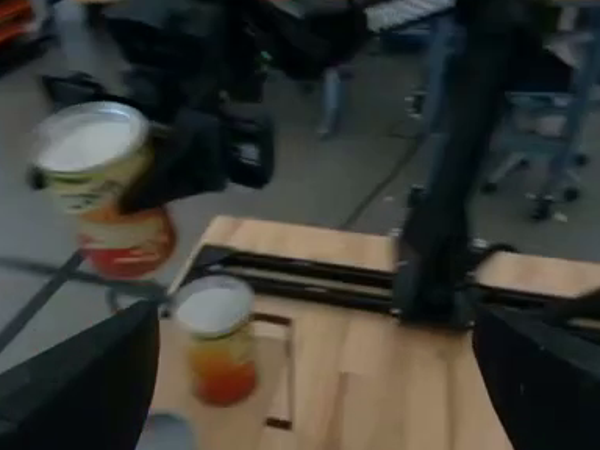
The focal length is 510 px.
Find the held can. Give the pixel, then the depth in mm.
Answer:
(217,341), 400 mm

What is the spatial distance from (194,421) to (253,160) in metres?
0.246

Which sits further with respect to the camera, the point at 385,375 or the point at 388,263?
the point at 388,263

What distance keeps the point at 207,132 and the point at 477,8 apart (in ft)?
1.103

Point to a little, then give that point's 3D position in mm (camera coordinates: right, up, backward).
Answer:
(99, 185), at (-113, 22, -282)

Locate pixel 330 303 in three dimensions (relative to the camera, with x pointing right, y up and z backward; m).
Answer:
(0.045, -0.120, -0.763)

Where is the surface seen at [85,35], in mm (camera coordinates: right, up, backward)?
(-2139, 1883, -4997)

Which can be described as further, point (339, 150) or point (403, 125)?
point (403, 125)

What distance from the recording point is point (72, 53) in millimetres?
4504

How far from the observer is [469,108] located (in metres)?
0.569

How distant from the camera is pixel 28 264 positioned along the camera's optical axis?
2.198 m

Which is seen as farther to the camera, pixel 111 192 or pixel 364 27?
pixel 364 27

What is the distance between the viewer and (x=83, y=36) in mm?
4947

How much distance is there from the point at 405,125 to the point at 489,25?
9.473ft

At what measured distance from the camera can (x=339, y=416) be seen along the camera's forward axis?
60.8cm

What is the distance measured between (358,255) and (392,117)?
2729 millimetres

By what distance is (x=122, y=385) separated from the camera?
0.081m

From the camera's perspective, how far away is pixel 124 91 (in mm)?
341

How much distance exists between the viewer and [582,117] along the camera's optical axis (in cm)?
219.6
